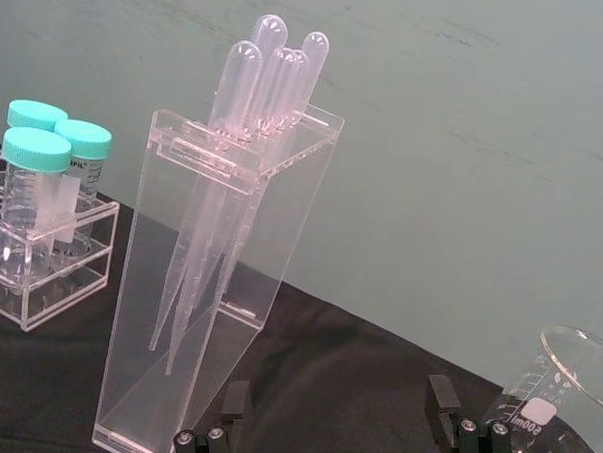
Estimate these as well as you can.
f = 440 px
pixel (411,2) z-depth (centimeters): 64.0
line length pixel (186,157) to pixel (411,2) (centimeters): 59.6
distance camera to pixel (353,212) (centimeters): 78.8
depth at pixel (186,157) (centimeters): 16.7
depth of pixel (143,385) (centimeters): 22.0
